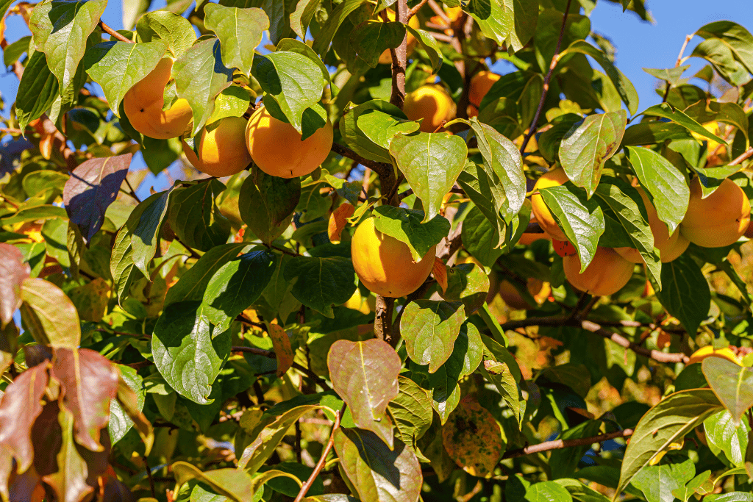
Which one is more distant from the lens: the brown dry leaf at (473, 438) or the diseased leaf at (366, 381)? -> brown dry leaf
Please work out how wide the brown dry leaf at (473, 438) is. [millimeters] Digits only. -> 57
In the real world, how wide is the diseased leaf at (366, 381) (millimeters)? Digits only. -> 47
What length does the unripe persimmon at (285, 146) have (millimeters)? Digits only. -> 65
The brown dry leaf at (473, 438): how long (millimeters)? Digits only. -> 80
